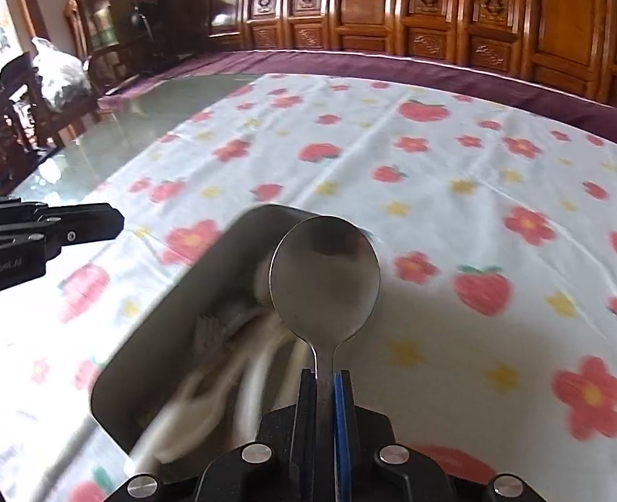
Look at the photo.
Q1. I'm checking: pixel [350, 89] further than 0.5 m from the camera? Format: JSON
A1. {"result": true}

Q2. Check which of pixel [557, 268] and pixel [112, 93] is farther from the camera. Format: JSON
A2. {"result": "pixel [112, 93]"}

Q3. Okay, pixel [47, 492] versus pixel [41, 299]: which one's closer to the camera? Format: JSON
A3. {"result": "pixel [47, 492]"}

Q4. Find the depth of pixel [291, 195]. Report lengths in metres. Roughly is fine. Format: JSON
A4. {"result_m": 0.40}

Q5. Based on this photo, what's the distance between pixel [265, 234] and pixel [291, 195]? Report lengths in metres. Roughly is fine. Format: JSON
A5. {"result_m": 0.10}

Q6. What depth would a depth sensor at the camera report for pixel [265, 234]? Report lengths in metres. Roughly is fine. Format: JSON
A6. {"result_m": 0.31}

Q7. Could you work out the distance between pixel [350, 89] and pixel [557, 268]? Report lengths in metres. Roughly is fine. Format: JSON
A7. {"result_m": 0.48}

